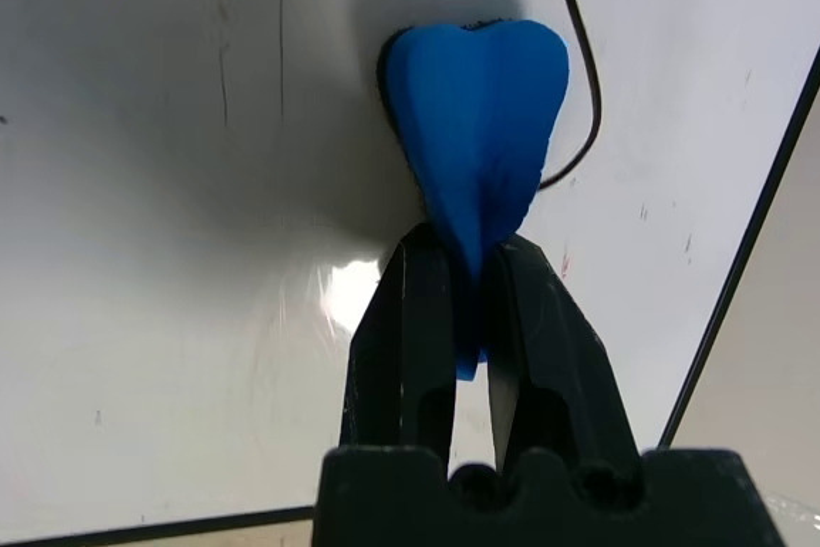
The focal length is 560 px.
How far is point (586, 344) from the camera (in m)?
0.085
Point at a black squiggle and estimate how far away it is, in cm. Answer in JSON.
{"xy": [596, 95], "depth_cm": 13.6}
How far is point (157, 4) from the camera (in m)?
0.094
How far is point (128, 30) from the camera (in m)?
0.094
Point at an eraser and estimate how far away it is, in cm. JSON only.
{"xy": [476, 122], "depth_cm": 10.7}
